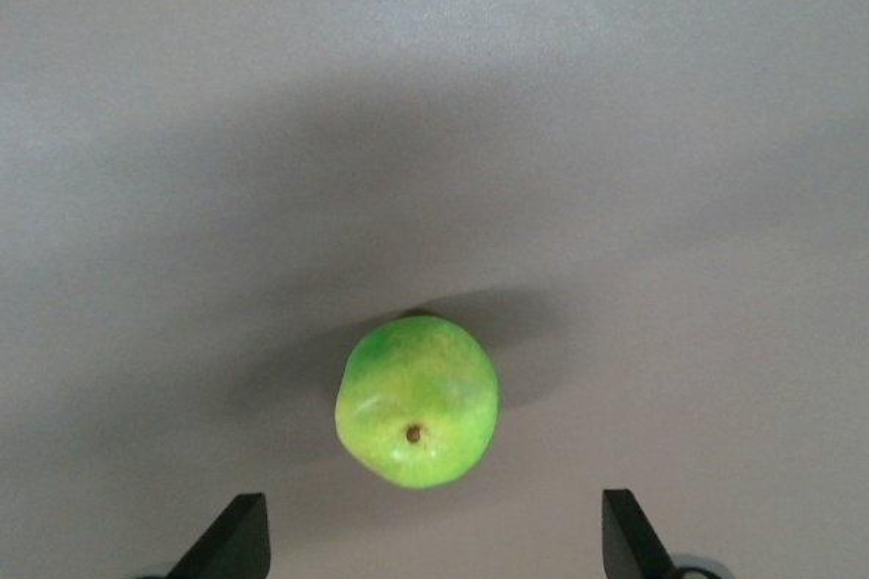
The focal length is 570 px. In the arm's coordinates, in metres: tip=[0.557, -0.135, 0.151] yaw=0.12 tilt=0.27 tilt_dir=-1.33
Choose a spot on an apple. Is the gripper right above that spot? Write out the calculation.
Apple: at (420, 398)
Going straight down, the gripper lands at: (438, 316)
Gap right in the image ≈ -0.009 m
Gap up in the image ≈ -0.022 m
Image right, in the arm's axes = (cos(yaw), sin(yaw)) = (cos(0.12), sin(0.12)) = (0.993, 0.120)
Image up, in the arm's axes = (-sin(yaw), cos(yaw)) = (-0.120, 0.993)
Move = gap right * image right + gap up * image up = -0.009 * (0.993, 0.120) + (-0.022) * (-0.120, 0.993) = (-0.006, -0.023) m
Goal = tip + move = (0.557, -0.135) + (-0.006, -0.023) = (0.551, -0.158) m
Distance to move = sqrt((-0.006)^2 + (-0.023)^2) = 0.024 m
Lined up (within 0.02 m)? 0.024 >= 0.02, so no
